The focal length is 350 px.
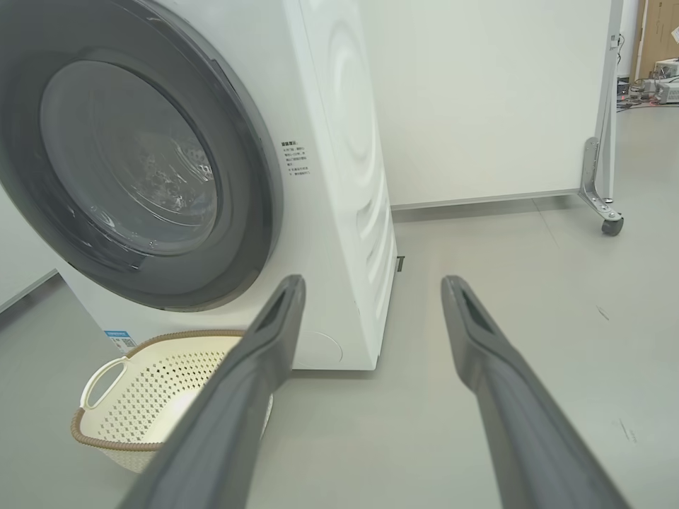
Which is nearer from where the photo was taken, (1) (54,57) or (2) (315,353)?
(1) (54,57)

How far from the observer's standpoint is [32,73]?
467 mm

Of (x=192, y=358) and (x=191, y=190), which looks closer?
(x=191, y=190)

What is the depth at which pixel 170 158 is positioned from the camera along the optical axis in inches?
21.61

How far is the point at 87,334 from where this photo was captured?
105.4cm

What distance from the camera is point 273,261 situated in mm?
563

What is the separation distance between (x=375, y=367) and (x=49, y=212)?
2.085 ft

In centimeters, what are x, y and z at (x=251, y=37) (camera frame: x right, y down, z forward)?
(-10.0, -24.6, 41.4)

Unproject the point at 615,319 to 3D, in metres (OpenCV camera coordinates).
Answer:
(0.569, 0.132, 0.662)

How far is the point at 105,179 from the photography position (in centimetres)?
60.2

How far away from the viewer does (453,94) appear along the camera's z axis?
38.25 inches

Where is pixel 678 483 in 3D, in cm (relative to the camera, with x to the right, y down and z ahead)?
(45.5, 30.6, 39.3)

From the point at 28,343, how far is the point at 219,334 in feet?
2.805

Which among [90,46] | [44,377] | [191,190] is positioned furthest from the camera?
[44,377]

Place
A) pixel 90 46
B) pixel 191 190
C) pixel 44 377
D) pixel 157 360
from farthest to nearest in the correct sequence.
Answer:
pixel 44 377
pixel 157 360
pixel 191 190
pixel 90 46

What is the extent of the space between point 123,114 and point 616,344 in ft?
3.004

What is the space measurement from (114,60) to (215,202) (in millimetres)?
206

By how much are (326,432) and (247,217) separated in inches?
15.55

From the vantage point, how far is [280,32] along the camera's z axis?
1.329ft

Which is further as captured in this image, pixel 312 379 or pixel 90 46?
pixel 312 379

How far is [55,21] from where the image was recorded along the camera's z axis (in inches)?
16.35

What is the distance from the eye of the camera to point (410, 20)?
0.908 m

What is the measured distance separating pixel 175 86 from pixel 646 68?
3480mm
